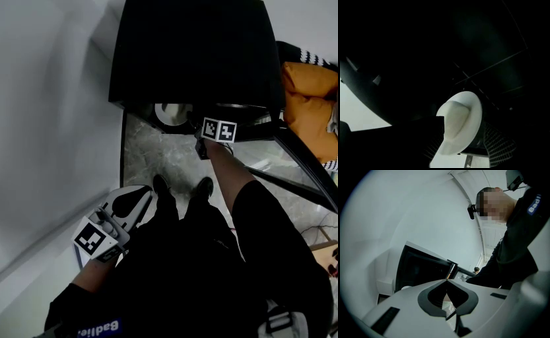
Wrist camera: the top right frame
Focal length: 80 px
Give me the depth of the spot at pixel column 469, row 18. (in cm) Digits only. 21.7
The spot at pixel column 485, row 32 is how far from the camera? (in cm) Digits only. 22.8
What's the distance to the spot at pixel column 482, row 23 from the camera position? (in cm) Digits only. 21.2
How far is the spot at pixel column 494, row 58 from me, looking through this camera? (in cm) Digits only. 27.2
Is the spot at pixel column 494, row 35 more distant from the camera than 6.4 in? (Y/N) Y
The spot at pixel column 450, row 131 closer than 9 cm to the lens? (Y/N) N
